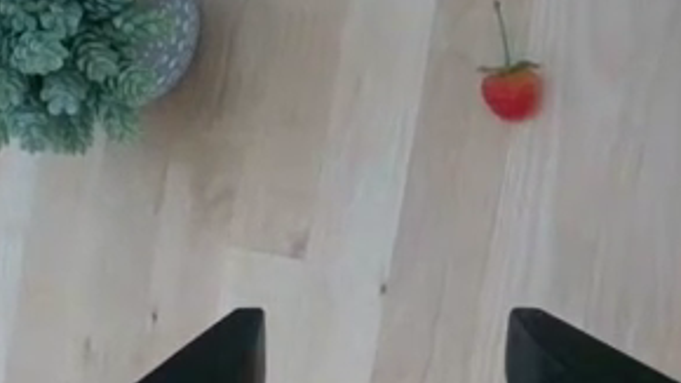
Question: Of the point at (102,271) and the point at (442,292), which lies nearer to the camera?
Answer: the point at (442,292)

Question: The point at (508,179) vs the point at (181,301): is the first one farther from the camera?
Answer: no

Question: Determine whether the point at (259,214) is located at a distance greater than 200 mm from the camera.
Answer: yes

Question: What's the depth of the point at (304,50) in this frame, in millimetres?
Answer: 405 mm

